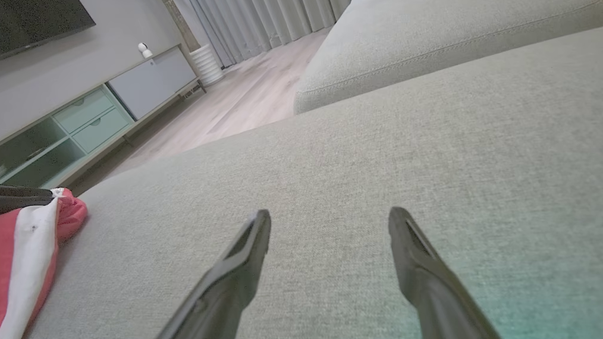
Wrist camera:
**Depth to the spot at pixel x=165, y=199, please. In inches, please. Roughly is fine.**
around 11 in

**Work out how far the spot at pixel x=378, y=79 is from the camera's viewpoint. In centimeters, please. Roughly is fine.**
around 52 cm

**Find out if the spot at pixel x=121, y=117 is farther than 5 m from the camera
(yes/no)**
no

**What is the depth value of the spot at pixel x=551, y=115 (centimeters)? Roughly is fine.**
around 15 cm

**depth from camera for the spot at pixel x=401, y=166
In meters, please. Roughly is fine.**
around 0.17 m

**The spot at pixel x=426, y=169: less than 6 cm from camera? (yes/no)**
no

